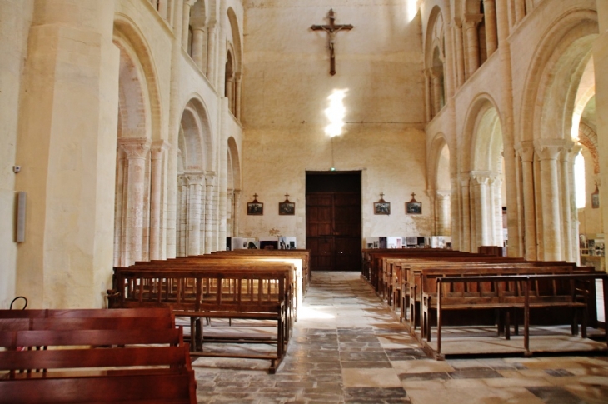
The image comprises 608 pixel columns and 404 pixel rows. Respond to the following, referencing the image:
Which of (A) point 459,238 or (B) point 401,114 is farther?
(B) point 401,114

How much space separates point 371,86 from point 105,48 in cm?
1435

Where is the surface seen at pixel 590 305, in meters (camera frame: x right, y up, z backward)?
(3.67, -1.32, -5.70)

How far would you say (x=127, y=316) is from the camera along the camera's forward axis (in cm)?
294

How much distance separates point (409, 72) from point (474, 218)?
756 centimetres

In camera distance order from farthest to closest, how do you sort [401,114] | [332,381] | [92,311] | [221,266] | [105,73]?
[401,114] → [221,266] → [105,73] → [332,381] → [92,311]

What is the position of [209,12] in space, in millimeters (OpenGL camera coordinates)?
(-2768, 5560, -13000)

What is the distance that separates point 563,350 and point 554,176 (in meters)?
5.58

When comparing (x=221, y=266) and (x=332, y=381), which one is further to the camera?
(x=221, y=266)

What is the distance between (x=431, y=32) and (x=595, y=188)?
9009 millimetres

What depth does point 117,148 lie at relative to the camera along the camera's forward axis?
361 inches

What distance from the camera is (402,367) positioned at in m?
4.35

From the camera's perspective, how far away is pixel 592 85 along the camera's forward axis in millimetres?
11500

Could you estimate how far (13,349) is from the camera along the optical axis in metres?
2.41

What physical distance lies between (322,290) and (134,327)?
27.6ft

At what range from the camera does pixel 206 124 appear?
12773 mm

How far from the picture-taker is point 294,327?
6301 millimetres

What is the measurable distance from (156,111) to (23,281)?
5.37 m

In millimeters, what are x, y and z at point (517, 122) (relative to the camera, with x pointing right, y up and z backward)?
(4699, 1759, -9766)

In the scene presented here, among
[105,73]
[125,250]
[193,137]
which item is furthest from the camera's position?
[193,137]

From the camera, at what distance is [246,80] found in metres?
18.2

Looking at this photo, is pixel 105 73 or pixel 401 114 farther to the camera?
pixel 401 114

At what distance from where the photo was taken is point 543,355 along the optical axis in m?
4.64
